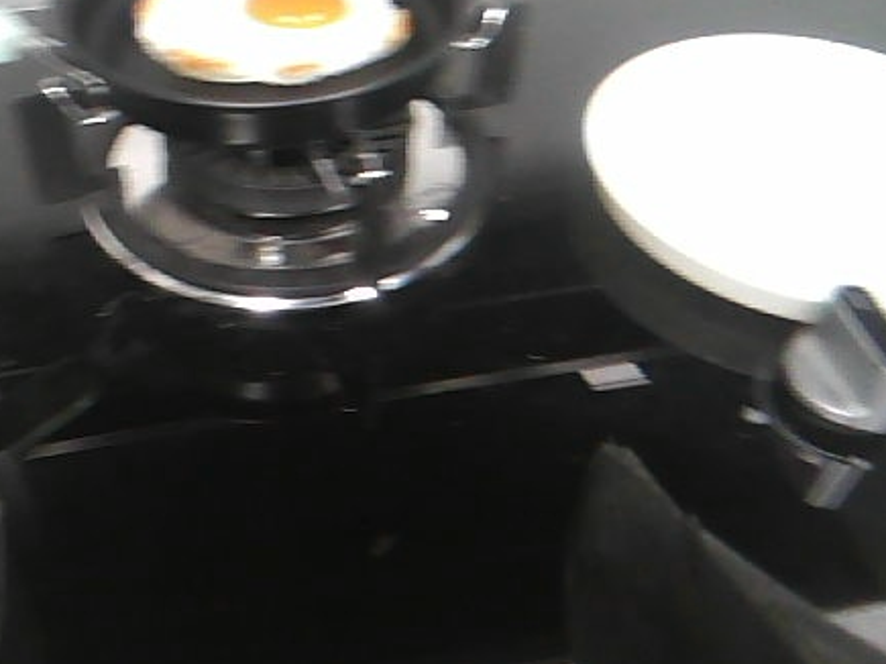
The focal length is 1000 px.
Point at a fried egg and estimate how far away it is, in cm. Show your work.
Pixel: (245, 21)
Edges: (135, 24), (410, 24)
Apparent size = 410 − 135 = 275 px
Real size ≈ 11.1 cm
Distance from the camera = focal length × real size / apparent size = 1000 × 11.1 / 275 = 40.4 cm
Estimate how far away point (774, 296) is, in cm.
36.7
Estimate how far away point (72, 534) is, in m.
0.32
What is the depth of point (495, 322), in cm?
38.1
